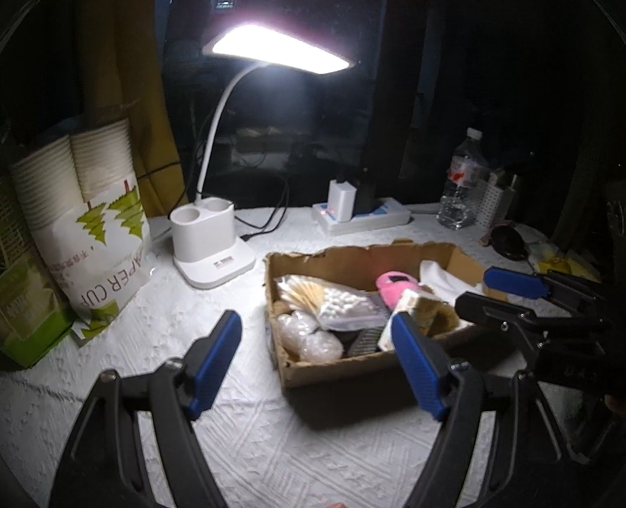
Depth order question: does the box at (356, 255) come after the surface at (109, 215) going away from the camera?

yes

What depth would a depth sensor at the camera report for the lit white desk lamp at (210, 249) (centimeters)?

approximately 31.1 cm

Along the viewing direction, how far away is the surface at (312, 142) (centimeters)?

approximately 47.6 cm

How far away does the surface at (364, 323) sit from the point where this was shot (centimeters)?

approximately 21.4 cm

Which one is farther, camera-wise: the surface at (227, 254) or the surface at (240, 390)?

the surface at (227, 254)

